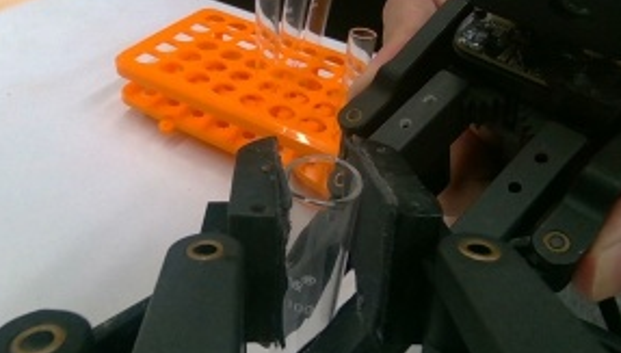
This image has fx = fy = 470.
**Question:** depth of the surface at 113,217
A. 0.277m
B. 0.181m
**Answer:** A

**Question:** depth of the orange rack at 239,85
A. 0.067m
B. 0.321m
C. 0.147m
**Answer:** B

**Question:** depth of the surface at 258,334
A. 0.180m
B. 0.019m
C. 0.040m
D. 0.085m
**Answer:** D

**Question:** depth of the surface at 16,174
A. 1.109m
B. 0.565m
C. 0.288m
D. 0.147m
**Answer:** C

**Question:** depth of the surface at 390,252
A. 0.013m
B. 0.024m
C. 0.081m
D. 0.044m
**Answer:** C

